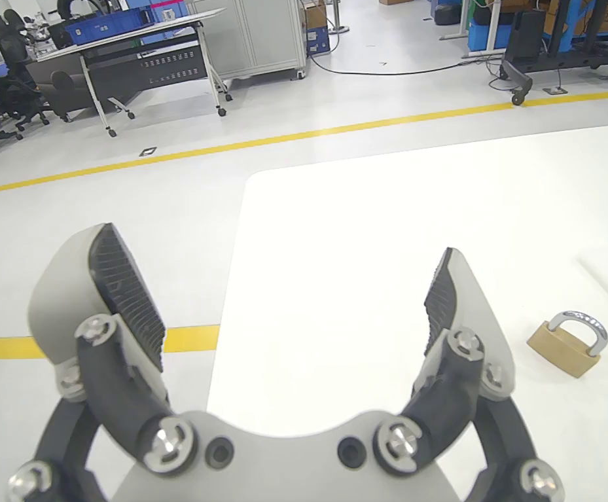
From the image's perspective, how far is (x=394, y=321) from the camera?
0.315 meters

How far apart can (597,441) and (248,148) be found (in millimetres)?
2254

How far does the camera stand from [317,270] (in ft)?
1.216

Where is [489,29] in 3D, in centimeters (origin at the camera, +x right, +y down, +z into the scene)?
(150.5, -178.8, 239.8)

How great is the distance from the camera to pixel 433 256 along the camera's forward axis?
0.358 metres

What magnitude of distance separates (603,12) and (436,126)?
121.0cm

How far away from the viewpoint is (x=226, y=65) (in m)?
2.964

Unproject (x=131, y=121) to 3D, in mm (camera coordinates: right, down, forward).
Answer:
(-1738, -1306, 2999)

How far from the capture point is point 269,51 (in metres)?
2.883

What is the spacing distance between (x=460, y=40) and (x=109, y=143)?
11.413ft

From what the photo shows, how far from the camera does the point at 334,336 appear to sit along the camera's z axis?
313 millimetres

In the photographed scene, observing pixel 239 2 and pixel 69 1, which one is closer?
pixel 239 2

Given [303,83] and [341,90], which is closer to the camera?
[341,90]

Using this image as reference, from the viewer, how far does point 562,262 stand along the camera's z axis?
12.84 inches

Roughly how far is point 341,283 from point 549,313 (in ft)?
0.655

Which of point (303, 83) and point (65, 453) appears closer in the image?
point (65, 453)

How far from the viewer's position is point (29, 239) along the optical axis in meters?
1.843

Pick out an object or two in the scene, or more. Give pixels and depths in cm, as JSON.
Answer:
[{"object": "lock", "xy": [570, 342], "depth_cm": 24.7}]
